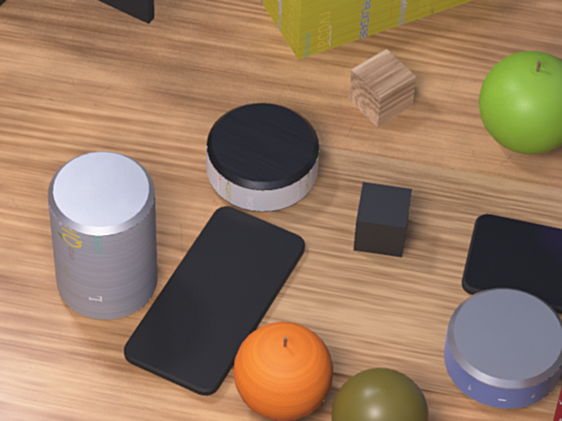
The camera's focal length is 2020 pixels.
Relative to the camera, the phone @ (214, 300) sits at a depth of 1.5 metres.
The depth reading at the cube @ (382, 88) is 1.6 metres.
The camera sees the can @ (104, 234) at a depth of 1.4 metres.
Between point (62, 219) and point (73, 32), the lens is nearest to point (62, 219).
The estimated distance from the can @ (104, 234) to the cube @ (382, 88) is 0.3 metres.
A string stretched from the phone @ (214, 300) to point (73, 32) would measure 0.3 metres.
